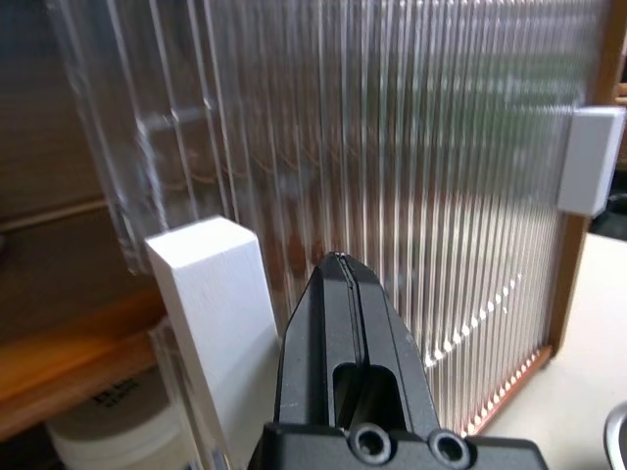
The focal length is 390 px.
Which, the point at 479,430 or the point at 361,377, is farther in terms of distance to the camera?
the point at 479,430

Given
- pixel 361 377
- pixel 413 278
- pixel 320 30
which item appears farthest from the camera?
pixel 413 278

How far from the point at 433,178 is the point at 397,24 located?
5.5 centimetres

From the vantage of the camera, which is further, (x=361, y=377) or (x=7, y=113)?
(x=7, y=113)

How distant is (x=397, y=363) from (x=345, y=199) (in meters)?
0.063

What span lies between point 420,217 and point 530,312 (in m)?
0.122

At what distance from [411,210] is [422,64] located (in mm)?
49

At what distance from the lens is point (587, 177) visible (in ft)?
0.699

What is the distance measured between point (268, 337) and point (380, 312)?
0.082 ft

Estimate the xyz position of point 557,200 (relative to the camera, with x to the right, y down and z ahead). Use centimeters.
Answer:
(13.9, -2.1, 21.8)

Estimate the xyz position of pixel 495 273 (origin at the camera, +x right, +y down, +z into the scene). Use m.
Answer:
(0.089, 0.018, 0.189)

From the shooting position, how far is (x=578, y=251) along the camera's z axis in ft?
0.735

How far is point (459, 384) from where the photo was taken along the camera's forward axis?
0.633 feet

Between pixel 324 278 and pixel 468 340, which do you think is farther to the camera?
pixel 468 340

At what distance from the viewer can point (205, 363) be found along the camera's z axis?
0.077 meters

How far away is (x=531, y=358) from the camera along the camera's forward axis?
240 millimetres

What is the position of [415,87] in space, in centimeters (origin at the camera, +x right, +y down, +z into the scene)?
(3.4, -4.9, 12.7)

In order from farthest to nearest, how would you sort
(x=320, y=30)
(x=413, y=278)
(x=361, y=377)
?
(x=413, y=278)
(x=320, y=30)
(x=361, y=377)

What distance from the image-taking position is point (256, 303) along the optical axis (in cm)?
8.2

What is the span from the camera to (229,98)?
92mm

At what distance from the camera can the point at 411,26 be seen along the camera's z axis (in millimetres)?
118

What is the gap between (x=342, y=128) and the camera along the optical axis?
0.114m

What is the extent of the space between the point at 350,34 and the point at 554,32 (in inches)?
4.54
